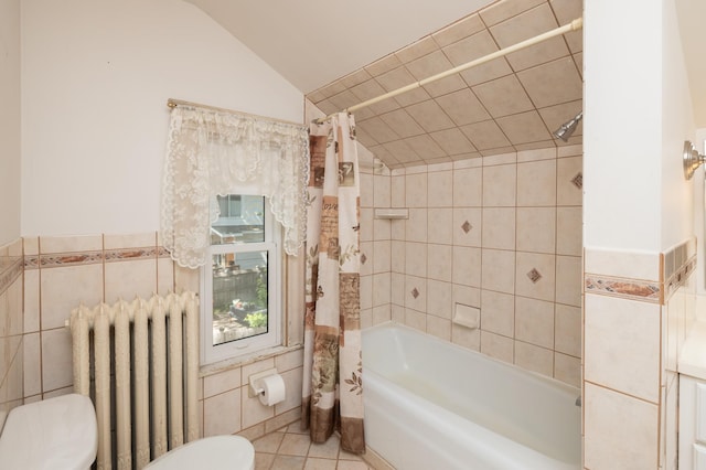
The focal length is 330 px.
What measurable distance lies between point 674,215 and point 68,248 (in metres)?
2.39

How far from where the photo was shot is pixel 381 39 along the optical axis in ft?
5.19

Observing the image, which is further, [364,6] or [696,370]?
[364,6]

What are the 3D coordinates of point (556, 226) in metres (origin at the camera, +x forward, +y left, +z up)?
(1.89, -1.16, 0.05)

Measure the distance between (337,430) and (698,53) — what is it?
8.35ft

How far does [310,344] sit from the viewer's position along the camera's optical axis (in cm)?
211

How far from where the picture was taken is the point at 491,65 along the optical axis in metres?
1.51

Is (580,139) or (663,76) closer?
(663,76)

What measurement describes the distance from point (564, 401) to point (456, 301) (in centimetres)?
83

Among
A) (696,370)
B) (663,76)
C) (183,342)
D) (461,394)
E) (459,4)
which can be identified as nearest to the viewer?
(663,76)

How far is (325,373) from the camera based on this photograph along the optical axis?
2.00m

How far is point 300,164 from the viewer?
2.11 metres

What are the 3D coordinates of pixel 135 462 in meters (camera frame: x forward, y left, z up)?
(1.58, 1.04, -1.09)

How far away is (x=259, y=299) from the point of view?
2.16 metres

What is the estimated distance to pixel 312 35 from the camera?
171 centimetres

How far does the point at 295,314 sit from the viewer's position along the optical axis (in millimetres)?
2240

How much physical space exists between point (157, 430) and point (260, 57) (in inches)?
82.2

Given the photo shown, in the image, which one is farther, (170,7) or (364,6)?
(170,7)

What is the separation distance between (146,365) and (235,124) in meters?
1.29

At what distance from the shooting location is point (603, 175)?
981mm

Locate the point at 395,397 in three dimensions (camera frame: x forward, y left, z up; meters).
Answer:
(1.73, -0.22, -0.85)

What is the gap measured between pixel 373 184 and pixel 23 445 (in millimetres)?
2288

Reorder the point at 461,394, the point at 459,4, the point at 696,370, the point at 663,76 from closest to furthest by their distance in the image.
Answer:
the point at 663,76
the point at 696,370
the point at 459,4
the point at 461,394
